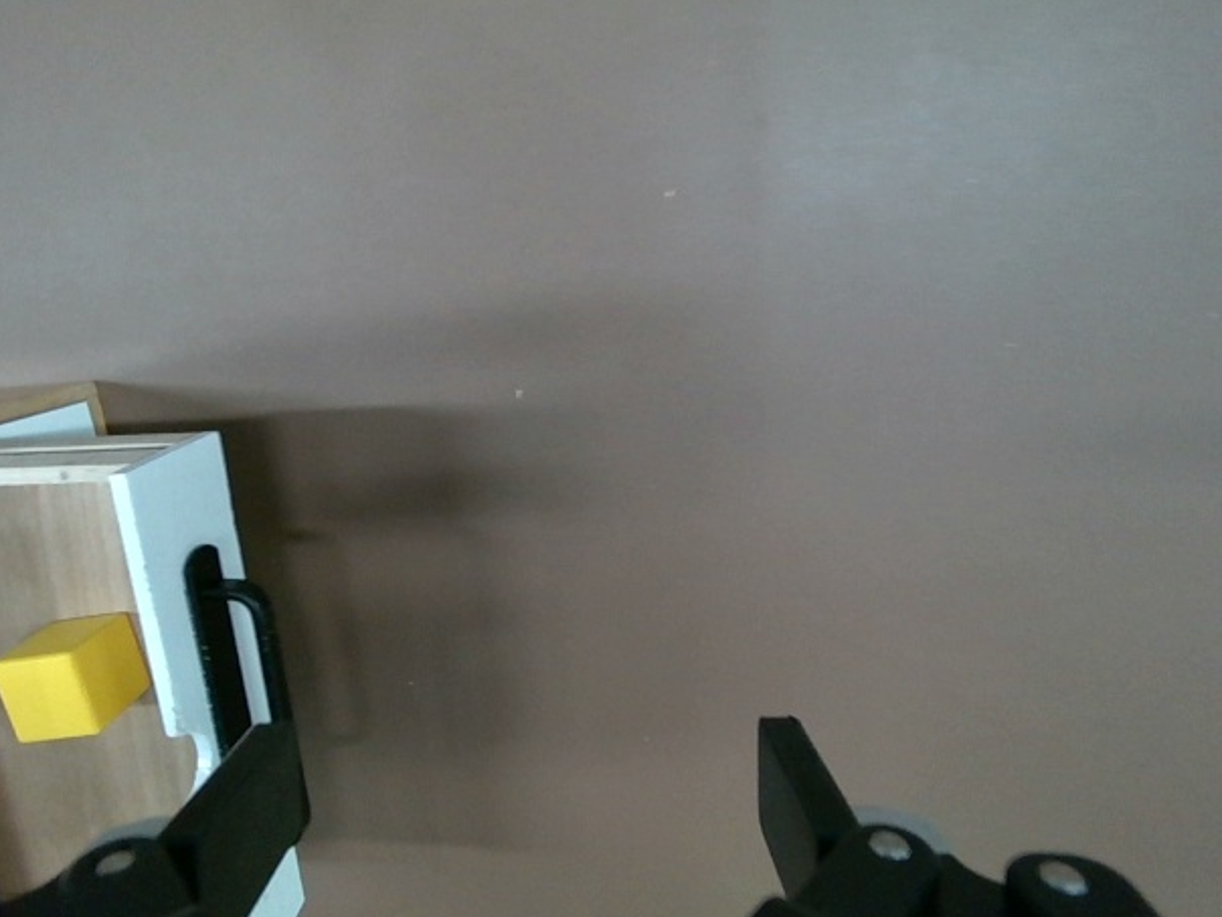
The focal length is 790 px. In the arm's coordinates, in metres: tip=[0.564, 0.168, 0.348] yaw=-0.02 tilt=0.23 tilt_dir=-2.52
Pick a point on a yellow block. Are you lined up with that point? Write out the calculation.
Yellow block: pixel (77, 675)
Spot straight below the gripper: (660, 401)
Error right in the image ≈ -0.300 m
Error up in the image ≈ -0.123 m
Image right, in the arm's axes = (cos(yaw), sin(yaw)) = (cos(-0.02), sin(-0.02)) = (1.000, -0.020)
Image up, in the arm's axes = (-sin(yaw), cos(yaw)) = (0.020, 1.000)
Move = error right · image right + error up · image up = -0.300 · (1.000, -0.020) + (-0.123) · (0.020, 1.000) = (-0.302, -0.117) m
Goal = tip + move = (0.564, 0.168) + (-0.302, -0.117) = (0.262, 0.051) m
Distance to move = √((-0.302)² + (-0.117)²) = 0.324 m
Lined up (within 0.02 m)? 0.324 ≥ 0.02, so no
